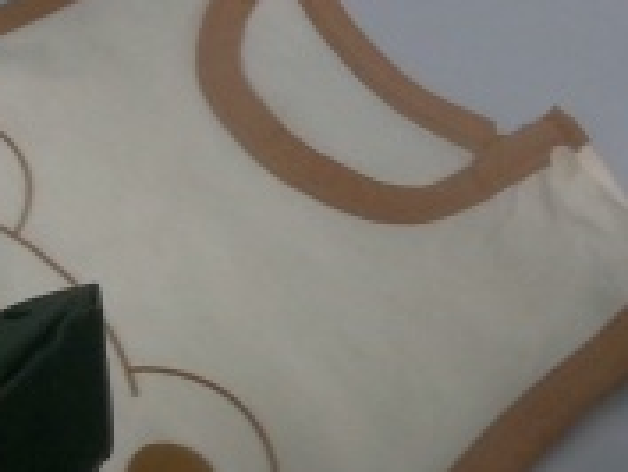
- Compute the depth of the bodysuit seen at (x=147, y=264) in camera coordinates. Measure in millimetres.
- ~192 millimetres
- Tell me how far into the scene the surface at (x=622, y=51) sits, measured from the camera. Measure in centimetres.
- ~23.0 centimetres
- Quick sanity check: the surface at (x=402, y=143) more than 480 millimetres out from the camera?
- no
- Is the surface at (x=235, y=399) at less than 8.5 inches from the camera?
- yes
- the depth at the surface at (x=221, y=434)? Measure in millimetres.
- ~167 millimetres
